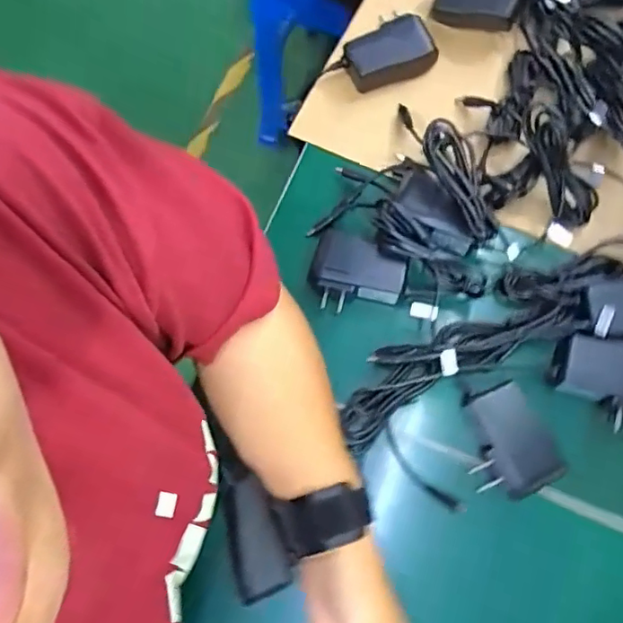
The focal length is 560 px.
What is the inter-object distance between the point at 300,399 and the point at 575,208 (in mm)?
257

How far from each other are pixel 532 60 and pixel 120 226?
0.40 m

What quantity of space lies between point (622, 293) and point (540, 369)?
79 mm

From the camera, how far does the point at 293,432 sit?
0.39 m

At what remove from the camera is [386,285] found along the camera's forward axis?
1.345 ft

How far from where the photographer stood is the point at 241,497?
349mm

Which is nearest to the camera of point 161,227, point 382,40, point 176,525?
point 161,227

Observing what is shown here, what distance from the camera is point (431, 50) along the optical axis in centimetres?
46.8

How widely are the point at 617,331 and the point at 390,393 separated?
162mm

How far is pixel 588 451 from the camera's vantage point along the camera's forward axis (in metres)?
0.39

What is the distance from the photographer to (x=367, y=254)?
424 millimetres

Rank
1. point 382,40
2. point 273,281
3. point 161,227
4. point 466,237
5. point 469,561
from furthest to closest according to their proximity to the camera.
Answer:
1. point 469,561
2. point 382,40
3. point 466,237
4. point 273,281
5. point 161,227

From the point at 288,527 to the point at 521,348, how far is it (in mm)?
205

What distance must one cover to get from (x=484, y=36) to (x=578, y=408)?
33.9 cm

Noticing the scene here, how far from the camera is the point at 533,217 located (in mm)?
440

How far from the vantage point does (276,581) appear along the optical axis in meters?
0.33

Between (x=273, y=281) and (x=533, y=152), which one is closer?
(x=273, y=281)

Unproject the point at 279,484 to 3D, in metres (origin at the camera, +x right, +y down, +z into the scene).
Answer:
(-0.022, 0.117, 0.379)

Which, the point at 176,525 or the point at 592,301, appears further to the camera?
the point at 592,301

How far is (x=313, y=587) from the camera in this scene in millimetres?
346

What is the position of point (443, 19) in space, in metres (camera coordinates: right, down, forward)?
(0.116, -0.258, 0.493)

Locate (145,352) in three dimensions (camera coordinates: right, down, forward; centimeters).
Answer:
(-7.8, 1.9, 26.2)
